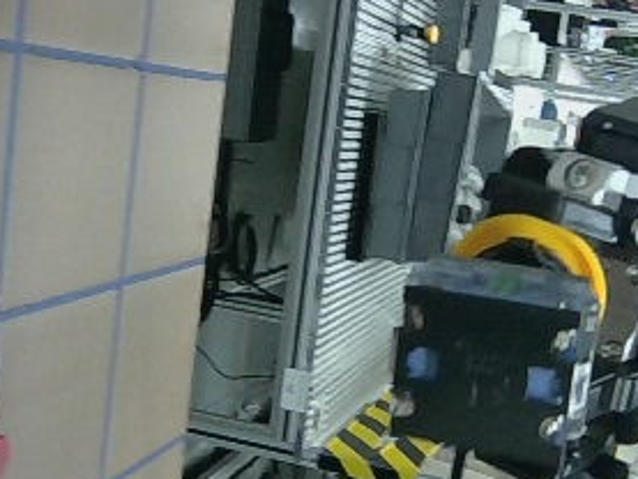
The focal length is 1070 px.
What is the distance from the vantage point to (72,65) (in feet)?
3.07

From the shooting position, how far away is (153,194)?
110.6 centimetres

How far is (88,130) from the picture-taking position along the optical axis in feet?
3.22

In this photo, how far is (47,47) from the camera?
0.89 m

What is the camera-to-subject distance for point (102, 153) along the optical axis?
3.311 feet

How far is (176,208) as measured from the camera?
1.16 m

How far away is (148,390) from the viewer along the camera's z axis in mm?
1175

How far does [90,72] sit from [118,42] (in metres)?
0.05

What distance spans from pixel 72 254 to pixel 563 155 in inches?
27.83

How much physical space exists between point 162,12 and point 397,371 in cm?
80.6

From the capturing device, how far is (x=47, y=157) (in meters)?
0.93

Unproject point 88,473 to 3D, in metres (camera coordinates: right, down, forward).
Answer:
(-0.229, 0.234, 1.087)

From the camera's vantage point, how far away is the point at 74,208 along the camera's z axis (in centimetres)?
98.0

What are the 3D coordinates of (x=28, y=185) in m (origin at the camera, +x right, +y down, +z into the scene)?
(-0.241, -0.045, 0.910)

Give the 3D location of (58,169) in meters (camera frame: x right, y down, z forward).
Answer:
(-0.225, -0.061, 0.946)
